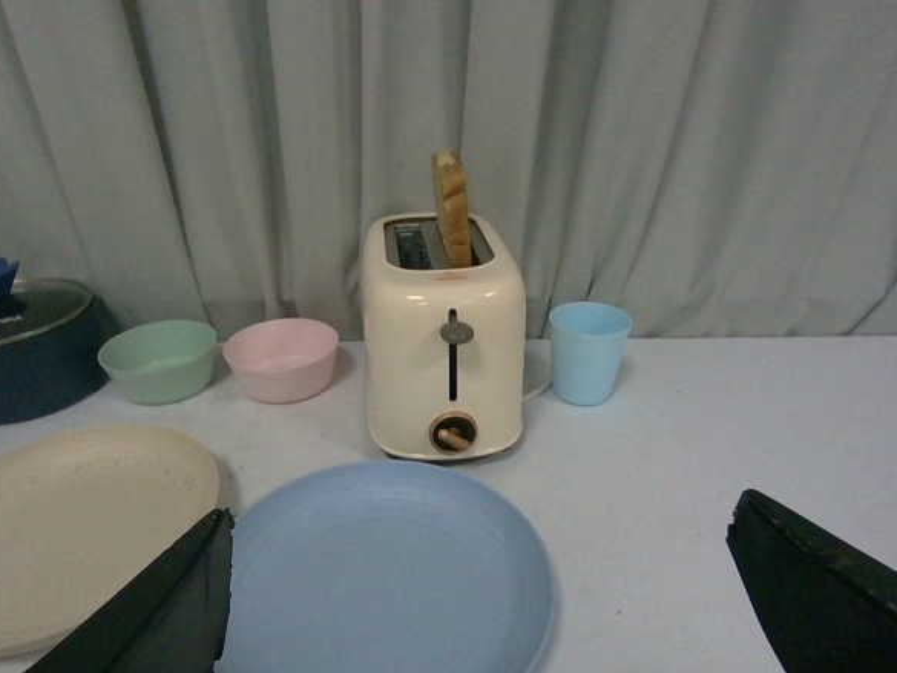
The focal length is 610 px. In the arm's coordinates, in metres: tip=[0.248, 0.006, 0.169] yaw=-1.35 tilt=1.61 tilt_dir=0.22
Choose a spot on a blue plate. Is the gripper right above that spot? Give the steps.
Blue plate: at (385, 598)
Where the gripper would land: below the image
Offset right in the image ≈ -0.030 m
Offset up in the image ≈ 0.205 m
Image right, in the arm's axes = (cos(yaw), sin(yaw)) = (cos(-1.35), sin(-1.35)) = (0.219, -0.976)
Image up, in the arm's axes = (-sin(yaw), cos(yaw)) = (0.976, 0.219)
Move = offset right × image right + offset up × image up = -0.030 × (0.219, -0.976) + 0.205 × (0.976, 0.219) = (0.194, 0.074) m
New position = tip + move = (0.248, 0.006) + (0.194, 0.074) = (0.442, 0.080) m
Distance to move = √(0.194² + 0.074²) = 0.208 m
Lined up (within 0.02 m)? 0.208 ≥ 0.02, so no
